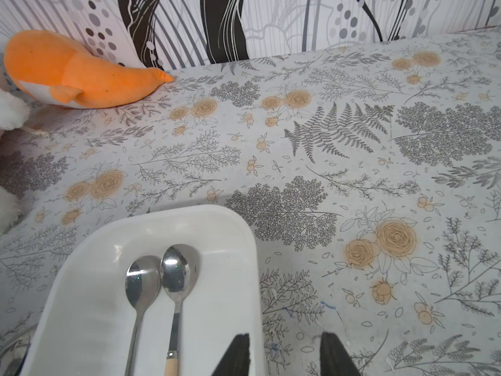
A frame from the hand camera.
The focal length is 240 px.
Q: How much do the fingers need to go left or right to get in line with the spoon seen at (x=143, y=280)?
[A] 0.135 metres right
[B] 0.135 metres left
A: [B] 0.135 metres left
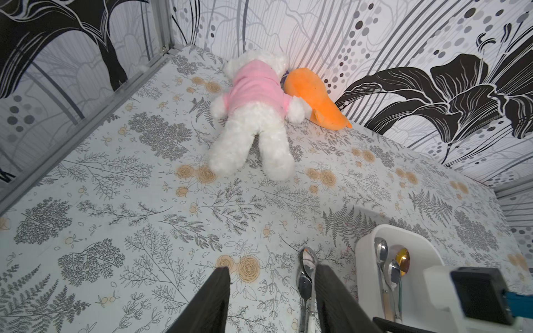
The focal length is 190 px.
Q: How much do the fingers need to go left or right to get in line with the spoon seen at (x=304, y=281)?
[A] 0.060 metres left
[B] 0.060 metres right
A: [B] 0.060 metres right
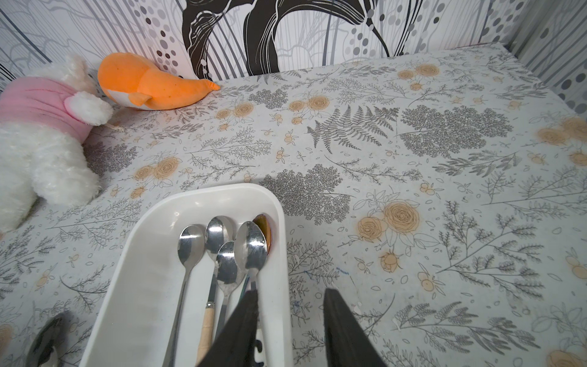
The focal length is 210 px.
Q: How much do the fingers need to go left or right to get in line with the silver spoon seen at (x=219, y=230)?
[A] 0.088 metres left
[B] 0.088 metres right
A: [A] 0.088 metres left
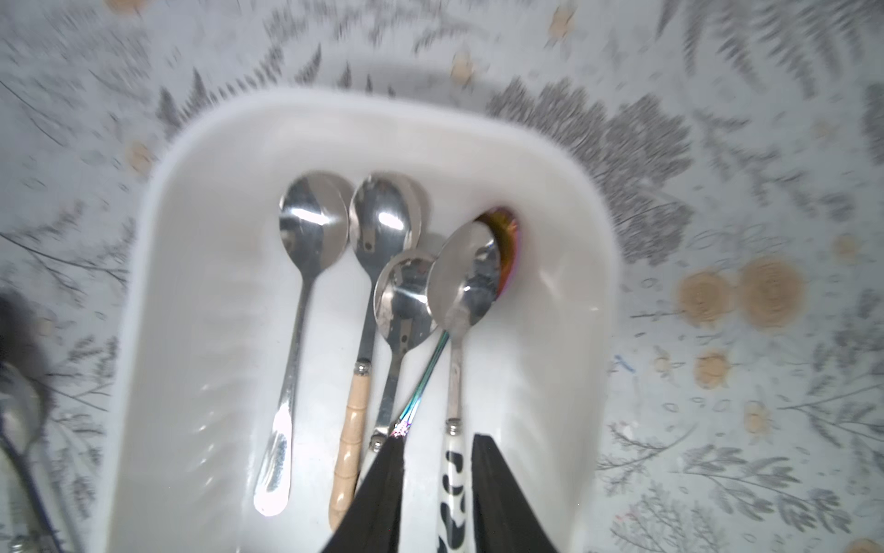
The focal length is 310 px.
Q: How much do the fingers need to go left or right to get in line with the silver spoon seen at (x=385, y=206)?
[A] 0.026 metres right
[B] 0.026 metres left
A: [B] 0.026 metres left
